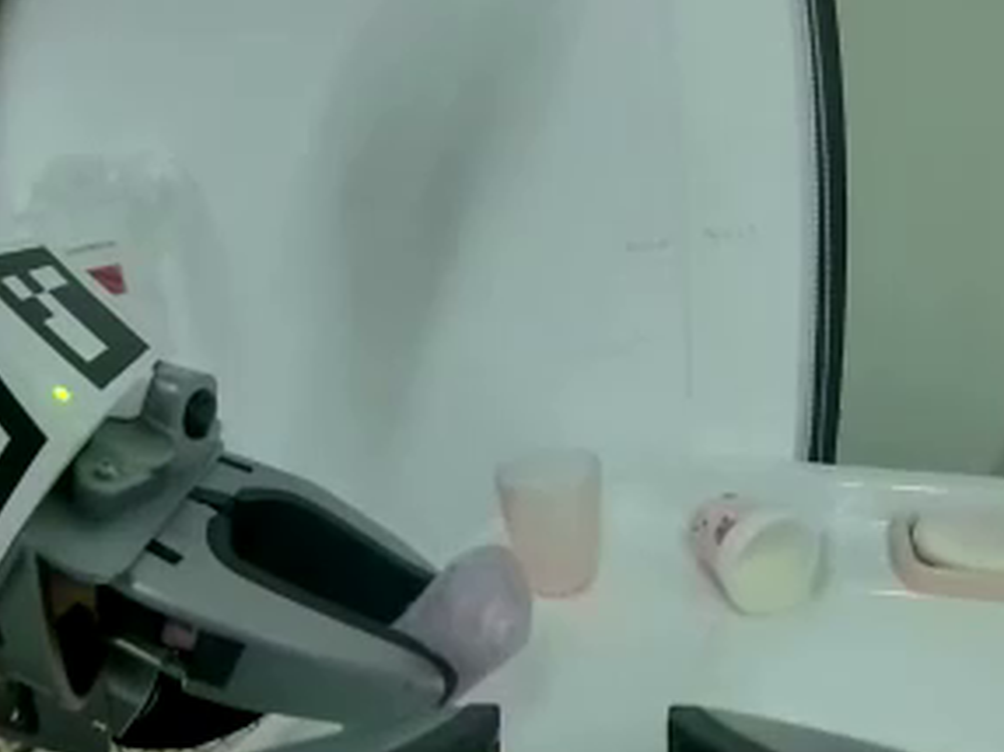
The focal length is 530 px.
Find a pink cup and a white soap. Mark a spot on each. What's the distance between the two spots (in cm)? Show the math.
Pink cup: pixel (550, 491), depth ≈ 35.3 cm
White soap: pixel (956, 536), depth ≈ 32.9 cm
Offset across the image ≈ 29.2 cm
Depth offset = 35.3 - 32.9 = 2.4 cm
Distance = √(offset across the image² + depth offset²) = √(29.2² + 2.4²) = 29.3 cm
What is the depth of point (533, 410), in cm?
56.0
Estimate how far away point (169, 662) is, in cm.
12.1
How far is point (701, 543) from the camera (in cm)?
38.7
